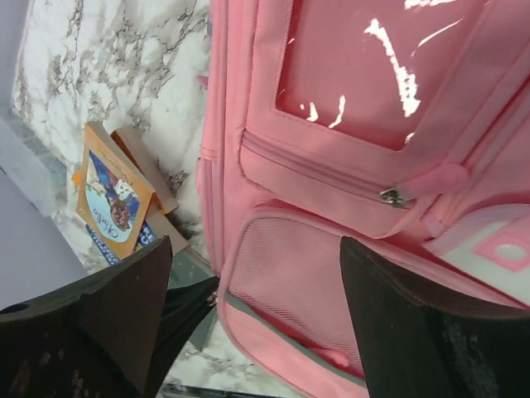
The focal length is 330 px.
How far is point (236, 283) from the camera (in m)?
0.25
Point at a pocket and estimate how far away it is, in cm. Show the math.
Position in the image: (334, 116)
Opposite edges: (247, 118), (494, 118)
Size in pixels = 494 - 247 = 247 px
Real size ≈ 12.0 cm
Distance from the camera = focal length · real size / size in pixels = 330 · 12.0 / 247 = 16.0 cm
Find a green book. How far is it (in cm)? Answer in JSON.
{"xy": [190, 269], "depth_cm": 48.8}
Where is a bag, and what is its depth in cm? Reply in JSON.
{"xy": [367, 120], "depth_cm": 16.2}
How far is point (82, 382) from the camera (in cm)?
7.7
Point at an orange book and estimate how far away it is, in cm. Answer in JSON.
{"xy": [117, 192], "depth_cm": 43.9}
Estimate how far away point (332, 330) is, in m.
0.23
